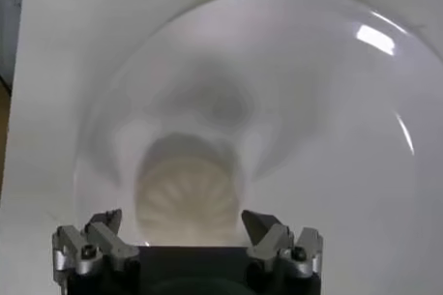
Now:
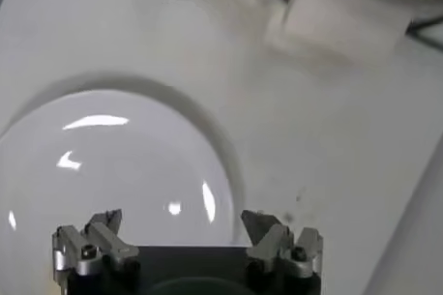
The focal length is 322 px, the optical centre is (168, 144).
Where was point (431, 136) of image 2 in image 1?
out of view
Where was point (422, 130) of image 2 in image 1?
out of view
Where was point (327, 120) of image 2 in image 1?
out of view
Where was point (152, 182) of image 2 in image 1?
[324, 127]
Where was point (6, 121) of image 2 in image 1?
[84, 102]
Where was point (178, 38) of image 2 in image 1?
out of view
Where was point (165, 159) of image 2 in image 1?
[336, 85]
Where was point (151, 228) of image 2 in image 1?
[342, 199]
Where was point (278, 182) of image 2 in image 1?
out of view
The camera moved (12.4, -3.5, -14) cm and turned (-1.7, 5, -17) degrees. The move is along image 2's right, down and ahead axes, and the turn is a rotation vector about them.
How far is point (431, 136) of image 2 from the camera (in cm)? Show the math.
In image 1: out of view, so can't triangulate
Estimated depth ~ 43.2 cm
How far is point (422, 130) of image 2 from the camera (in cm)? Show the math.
In image 1: out of view, so can't triangulate
Estimated depth ~ 43.1 cm
